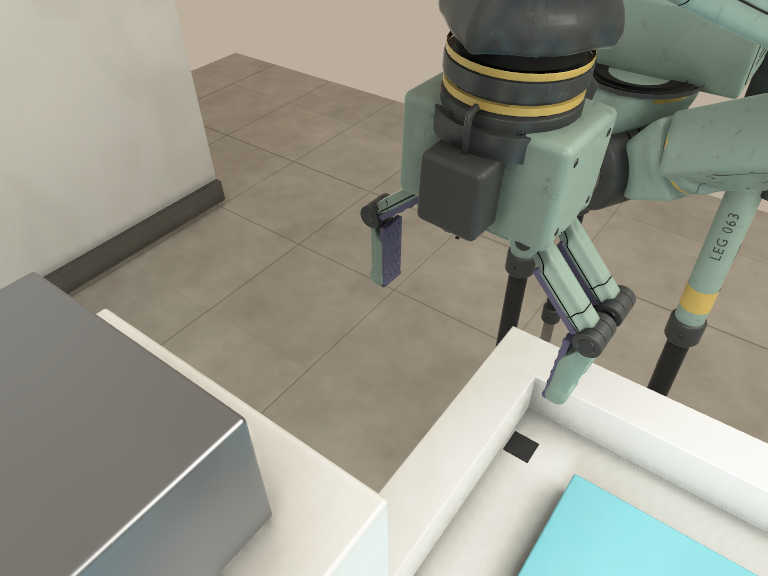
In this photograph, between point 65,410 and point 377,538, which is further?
point 377,538

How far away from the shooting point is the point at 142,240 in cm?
225.6

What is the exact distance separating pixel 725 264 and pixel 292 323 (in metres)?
1.387

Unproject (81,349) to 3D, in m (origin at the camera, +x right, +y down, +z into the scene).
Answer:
(-0.102, 0.021, 0.200)

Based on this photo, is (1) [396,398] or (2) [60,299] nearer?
(2) [60,299]

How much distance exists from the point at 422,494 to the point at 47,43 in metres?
1.845

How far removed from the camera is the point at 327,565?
0.204 meters

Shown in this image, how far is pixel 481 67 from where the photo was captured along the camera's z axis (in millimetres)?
233

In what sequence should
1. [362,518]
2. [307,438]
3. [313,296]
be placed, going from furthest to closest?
[313,296] → [307,438] → [362,518]

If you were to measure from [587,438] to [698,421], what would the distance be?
0.099 m

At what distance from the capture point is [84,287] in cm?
211.1

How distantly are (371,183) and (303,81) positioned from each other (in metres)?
1.189

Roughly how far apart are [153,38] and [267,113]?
3.741 ft

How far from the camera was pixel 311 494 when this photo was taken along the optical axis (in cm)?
22.4

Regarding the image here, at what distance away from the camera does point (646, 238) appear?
2273 millimetres

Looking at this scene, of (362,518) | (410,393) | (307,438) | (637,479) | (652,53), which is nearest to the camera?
(362,518)

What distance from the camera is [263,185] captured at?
2.600 metres

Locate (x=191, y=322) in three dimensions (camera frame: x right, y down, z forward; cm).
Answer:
(-63.9, 11.5, 197.0)

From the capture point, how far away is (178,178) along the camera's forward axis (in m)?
2.317

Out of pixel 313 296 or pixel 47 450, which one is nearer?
pixel 47 450

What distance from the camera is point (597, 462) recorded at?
55.8 centimetres

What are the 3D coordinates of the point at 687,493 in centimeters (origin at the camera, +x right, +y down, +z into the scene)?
(27.3, 18.5, 53.3)

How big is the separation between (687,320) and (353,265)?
141.3 centimetres
